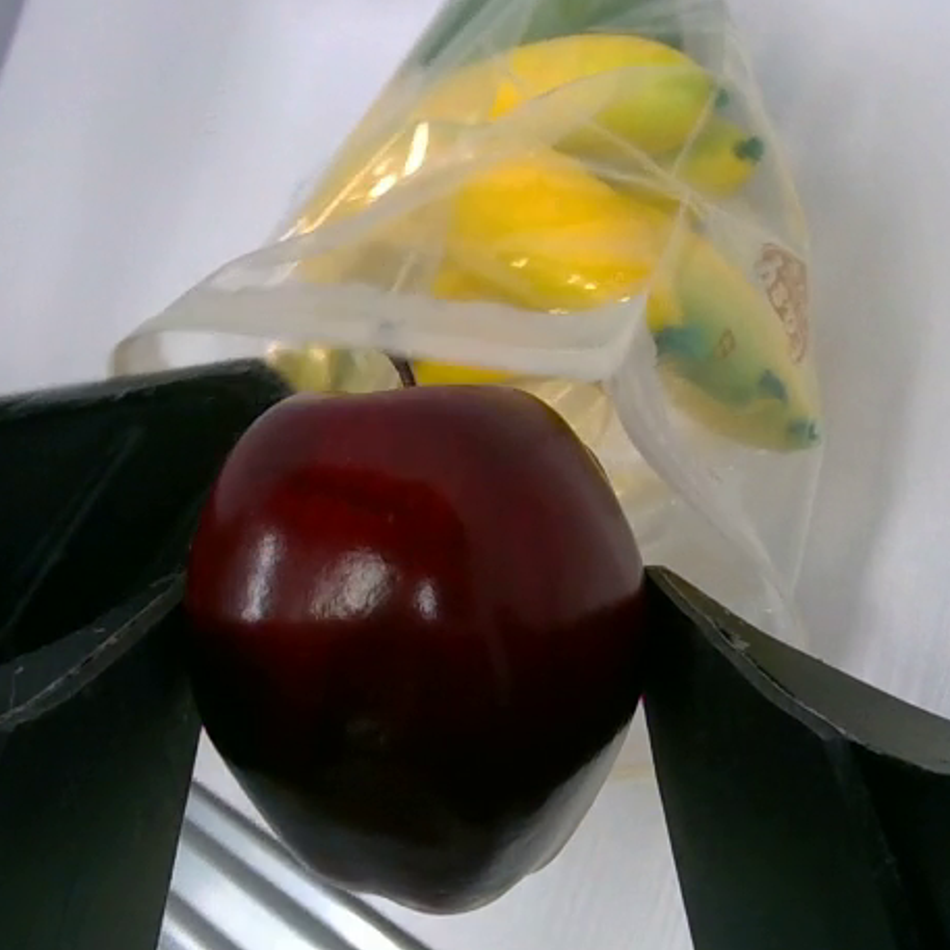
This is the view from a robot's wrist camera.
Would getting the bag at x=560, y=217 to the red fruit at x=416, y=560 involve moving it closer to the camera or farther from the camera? closer
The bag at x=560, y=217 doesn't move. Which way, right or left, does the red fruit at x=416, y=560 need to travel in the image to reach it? right
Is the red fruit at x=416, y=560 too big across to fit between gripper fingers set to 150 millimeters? no
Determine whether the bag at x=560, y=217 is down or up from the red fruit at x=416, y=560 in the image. up
